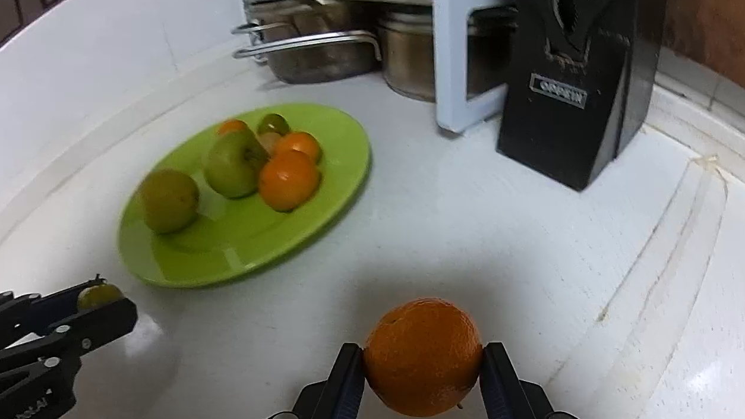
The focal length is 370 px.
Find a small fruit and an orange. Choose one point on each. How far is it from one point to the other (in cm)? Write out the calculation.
Small fruit: pixel (167, 192), depth ≈ 20.7 cm
Orange: pixel (424, 347), depth ≈ 10.3 cm
Gap in the image plane ≈ 19.2 cm
Depth gap = 20.7 - 10.3 = 10.4 cm
Total distance = √(gap in the image plane² + depth gap²) = √(19.2² + 10.4²) = 21.8 cm
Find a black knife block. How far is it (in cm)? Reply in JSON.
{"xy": [573, 112], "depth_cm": 21.8}
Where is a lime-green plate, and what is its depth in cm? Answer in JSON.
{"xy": [233, 238], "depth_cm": 22.4}
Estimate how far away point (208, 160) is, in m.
0.228
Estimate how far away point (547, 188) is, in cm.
25.5
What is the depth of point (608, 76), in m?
0.189
